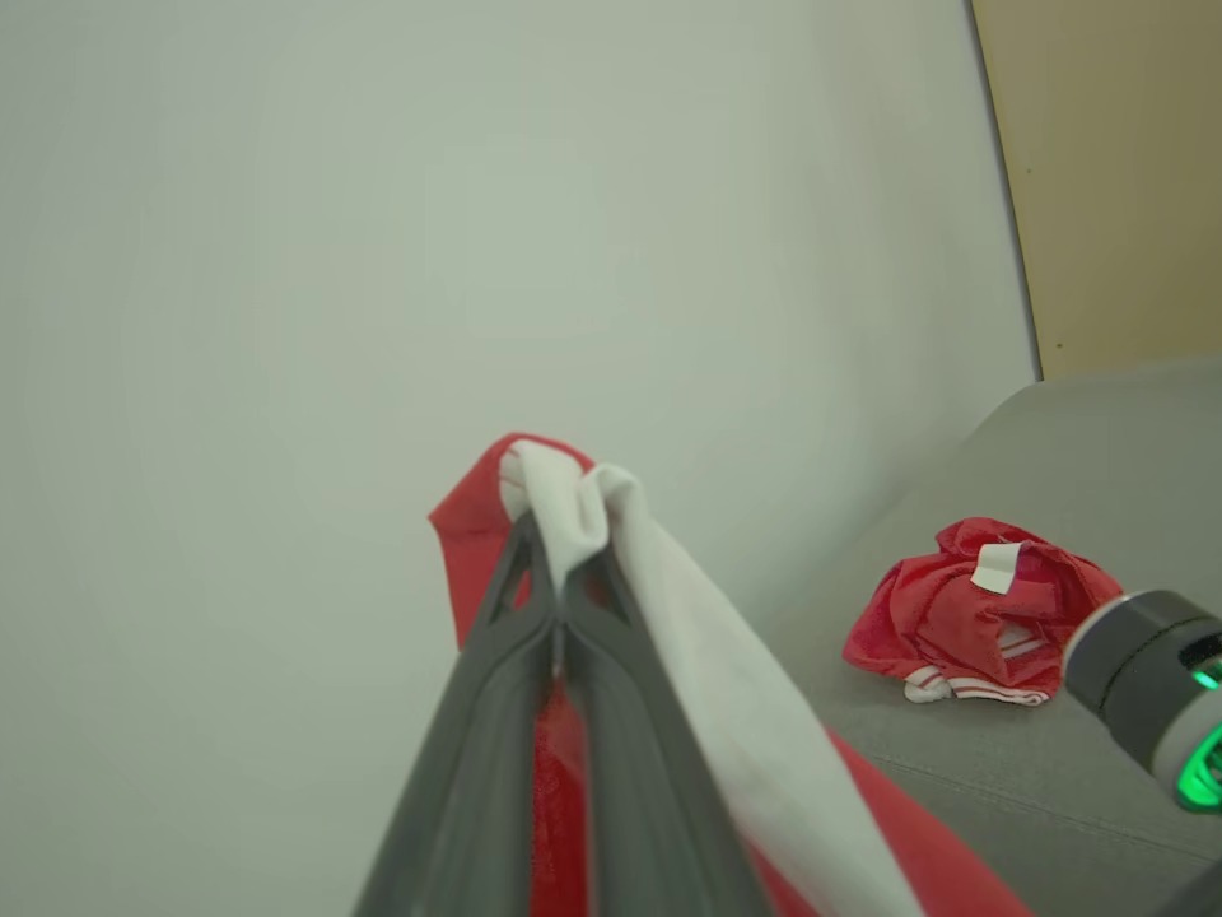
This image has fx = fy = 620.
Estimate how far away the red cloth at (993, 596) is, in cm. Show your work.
Physical size ≈ 13.5 cm
Edge pixels: (951, 683), (1025, 532)
Size in pixels = √((1025 − 951)² + (683 − 532)²) = 168 px
Distance from the camera = focal length × physical size / size in pixels = 620 × 13.5 / 168 = 49.8 cm
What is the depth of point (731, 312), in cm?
96.6
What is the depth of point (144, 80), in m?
0.526
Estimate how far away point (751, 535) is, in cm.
101.6
